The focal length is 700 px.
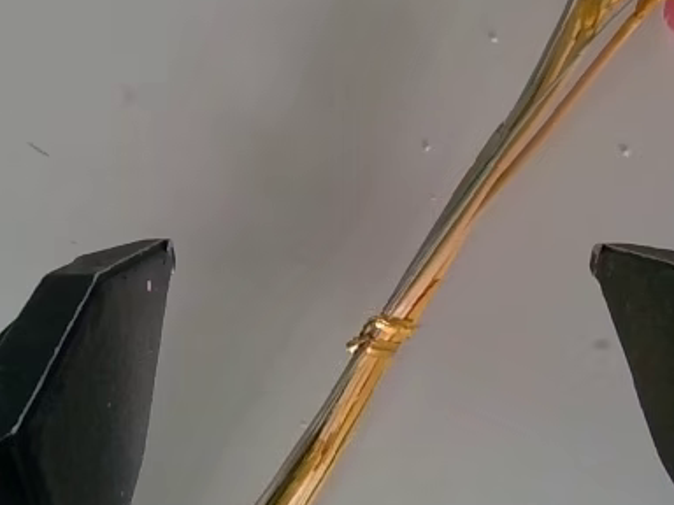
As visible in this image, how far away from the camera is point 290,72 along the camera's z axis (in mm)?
162

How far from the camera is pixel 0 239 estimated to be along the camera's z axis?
0.162m

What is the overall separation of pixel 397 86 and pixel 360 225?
0.112 feet

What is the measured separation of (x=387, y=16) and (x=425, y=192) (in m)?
0.044

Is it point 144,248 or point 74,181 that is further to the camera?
point 74,181

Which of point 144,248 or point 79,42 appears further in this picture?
point 79,42

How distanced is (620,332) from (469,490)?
0.057 meters

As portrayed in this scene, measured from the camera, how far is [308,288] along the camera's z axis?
153 mm

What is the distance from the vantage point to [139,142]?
0.162 metres

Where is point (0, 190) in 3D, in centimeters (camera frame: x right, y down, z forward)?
(-8.0, -1.5, 16.3)

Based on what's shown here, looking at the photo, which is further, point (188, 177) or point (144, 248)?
point (188, 177)

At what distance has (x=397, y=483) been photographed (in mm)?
142

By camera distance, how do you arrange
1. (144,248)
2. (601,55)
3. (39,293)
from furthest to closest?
(601,55), (144,248), (39,293)

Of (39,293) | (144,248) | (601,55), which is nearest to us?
(39,293)

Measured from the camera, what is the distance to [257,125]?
0.530 feet

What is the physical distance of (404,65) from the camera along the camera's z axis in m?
0.160

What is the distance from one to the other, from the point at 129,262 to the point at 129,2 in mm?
103

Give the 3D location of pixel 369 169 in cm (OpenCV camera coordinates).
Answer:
(0.7, -1.9, 15.8)

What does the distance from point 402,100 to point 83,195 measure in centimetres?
7.8

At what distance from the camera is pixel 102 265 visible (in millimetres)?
83

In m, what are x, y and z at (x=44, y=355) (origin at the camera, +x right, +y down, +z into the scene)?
(-0.028, 0.010, 0.066)

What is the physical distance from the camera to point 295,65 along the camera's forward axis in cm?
16.2

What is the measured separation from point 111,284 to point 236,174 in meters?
0.085
